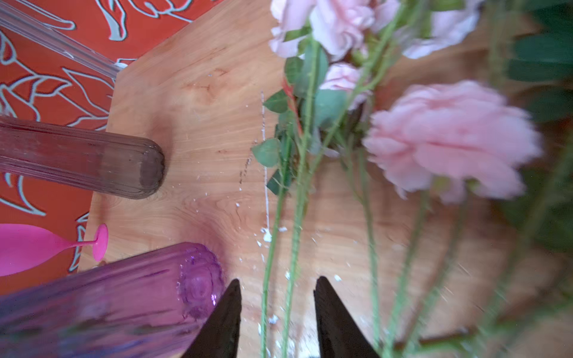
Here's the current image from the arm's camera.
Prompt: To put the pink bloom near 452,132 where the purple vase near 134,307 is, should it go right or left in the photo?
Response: left

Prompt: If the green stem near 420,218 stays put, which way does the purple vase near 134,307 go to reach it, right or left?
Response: right

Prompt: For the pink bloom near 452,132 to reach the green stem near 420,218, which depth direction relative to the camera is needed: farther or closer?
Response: farther

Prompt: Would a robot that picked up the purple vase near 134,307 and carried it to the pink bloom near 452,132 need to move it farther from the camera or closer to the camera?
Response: closer

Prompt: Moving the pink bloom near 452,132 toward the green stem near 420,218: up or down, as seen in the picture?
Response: down

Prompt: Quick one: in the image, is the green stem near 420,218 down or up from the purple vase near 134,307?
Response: up

